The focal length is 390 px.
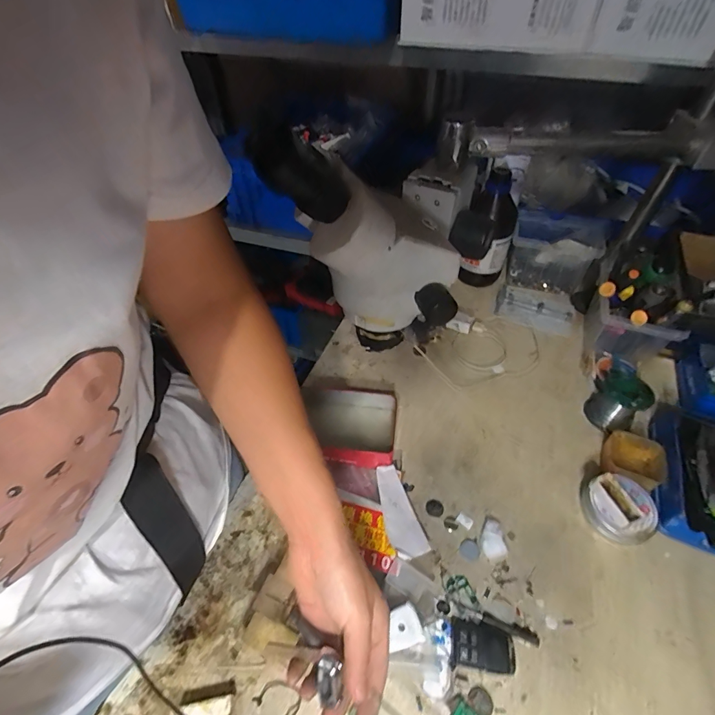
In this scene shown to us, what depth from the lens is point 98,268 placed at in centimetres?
15.4

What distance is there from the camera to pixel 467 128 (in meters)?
0.415

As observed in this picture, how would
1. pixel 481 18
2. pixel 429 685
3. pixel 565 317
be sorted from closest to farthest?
pixel 429 685
pixel 481 18
pixel 565 317

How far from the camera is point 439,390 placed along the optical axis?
0.529 metres

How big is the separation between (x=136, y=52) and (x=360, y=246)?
183 millimetres

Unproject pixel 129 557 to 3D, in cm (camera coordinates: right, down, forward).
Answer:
(-15.8, 13.8, 26.8)

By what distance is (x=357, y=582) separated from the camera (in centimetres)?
26.7

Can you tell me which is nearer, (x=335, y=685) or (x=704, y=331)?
(x=335, y=685)

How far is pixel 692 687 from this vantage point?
0.321m

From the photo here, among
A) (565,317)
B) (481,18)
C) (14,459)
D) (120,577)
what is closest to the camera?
(14,459)

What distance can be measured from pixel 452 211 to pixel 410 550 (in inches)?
13.86

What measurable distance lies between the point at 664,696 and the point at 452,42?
73.2cm

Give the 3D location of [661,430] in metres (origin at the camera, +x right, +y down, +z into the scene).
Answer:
(0.371, 0.090, 0.475)

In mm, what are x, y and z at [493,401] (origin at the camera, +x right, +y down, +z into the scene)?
(180, 58, 513)

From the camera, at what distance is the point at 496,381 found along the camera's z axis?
0.533 metres

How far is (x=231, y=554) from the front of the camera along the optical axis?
0.394 m

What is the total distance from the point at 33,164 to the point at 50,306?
4.8 centimetres

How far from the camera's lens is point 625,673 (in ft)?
1.076

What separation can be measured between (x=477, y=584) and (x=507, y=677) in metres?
0.070

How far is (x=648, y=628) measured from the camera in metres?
0.349

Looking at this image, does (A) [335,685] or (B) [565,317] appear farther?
(B) [565,317]

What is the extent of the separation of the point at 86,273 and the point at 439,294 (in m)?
0.273
